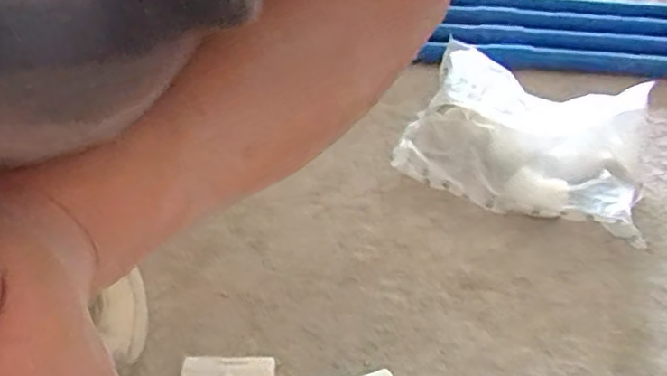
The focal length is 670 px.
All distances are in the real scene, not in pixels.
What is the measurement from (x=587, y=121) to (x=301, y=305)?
0.31 metres

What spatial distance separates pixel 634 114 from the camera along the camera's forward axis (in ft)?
1.92

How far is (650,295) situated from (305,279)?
0.26 m

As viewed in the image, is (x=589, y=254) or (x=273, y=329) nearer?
(x=273, y=329)

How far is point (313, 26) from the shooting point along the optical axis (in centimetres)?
24.1

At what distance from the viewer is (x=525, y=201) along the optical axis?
1.676 ft

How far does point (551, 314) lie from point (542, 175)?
0.12 meters

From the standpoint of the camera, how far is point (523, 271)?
49.3 centimetres

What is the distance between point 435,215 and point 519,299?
0.10 meters

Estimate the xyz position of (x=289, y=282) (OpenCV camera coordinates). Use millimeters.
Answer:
(-32, 68, 480)

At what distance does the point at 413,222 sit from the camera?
525 millimetres

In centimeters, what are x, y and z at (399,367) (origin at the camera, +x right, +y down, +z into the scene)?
(4.3, 11.6, 42.8)

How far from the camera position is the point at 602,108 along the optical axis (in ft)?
1.97

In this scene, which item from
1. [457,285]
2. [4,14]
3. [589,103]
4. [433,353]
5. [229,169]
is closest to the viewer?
[4,14]

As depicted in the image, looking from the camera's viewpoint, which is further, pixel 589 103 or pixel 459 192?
pixel 589 103

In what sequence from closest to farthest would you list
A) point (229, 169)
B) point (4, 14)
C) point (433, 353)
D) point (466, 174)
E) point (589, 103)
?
point (4, 14), point (229, 169), point (433, 353), point (466, 174), point (589, 103)

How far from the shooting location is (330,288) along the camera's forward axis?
0.48 metres

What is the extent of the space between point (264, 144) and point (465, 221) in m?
0.32

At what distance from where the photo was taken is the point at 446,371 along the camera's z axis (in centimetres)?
43.2

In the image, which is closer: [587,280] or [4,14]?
[4,14]

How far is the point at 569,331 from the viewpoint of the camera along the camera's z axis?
1.512 ft

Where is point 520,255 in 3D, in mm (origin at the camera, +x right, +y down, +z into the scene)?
(144, 52, 507)

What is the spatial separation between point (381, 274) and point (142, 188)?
297mm
